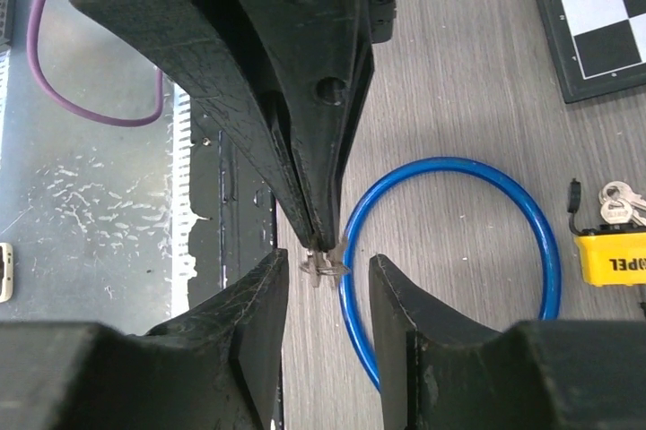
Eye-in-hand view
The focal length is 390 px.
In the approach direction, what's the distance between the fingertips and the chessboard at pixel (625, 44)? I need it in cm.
about 18.8 centimeters
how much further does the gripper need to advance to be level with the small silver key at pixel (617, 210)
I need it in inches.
about 3.5 inches
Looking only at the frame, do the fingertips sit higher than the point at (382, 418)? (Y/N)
Y
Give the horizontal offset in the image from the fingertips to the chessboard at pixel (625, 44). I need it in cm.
21.0 centimeters to the right
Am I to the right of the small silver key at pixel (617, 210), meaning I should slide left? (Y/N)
N
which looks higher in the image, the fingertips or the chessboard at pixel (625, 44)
the chessboard at pixel (625, 44)
